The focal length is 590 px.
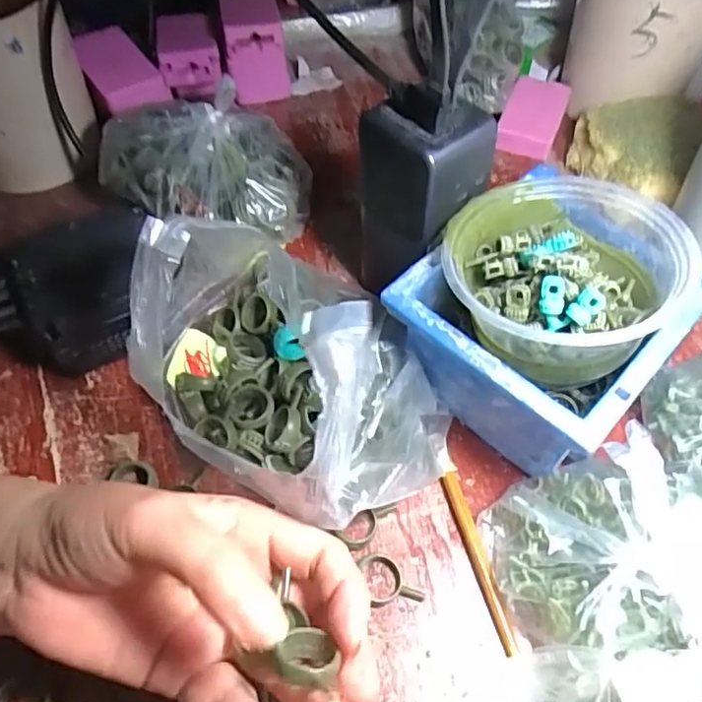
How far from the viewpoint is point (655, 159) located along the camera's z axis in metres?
0.401

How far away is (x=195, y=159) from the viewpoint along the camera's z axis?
15.63 inches

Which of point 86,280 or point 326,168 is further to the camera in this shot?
point 326,168

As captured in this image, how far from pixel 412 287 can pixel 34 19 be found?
0.287 meters

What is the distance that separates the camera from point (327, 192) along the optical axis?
1.485ft

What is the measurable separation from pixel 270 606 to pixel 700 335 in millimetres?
319

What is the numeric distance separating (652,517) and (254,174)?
1.005ft

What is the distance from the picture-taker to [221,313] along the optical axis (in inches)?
14.05

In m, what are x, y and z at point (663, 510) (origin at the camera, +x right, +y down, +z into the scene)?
(0.141, 0.072, 0.258)

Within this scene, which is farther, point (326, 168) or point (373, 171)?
point (326, 168)

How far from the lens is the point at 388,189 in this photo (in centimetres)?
30.5

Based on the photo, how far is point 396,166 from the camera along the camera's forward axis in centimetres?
29.1

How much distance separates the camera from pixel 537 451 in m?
0.291

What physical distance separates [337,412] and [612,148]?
0.327 metres

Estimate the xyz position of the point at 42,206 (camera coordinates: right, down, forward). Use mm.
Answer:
(-221, -105, 441)

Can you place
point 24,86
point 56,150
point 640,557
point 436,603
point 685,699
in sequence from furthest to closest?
point 56,150 > point 24,86 > point 436,603 > point 640,557 > point 685,699

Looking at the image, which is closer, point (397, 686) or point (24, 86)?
point (397, 686)

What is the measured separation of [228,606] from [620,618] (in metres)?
0.164

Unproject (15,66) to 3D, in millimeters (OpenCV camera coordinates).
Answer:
(-204, -174, 374)

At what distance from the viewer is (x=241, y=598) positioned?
0.634ft

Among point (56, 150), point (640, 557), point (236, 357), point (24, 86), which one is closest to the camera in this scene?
point (640, 557)

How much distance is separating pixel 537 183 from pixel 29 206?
355 millimetres

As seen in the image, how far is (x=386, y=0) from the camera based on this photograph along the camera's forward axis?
56.2cm
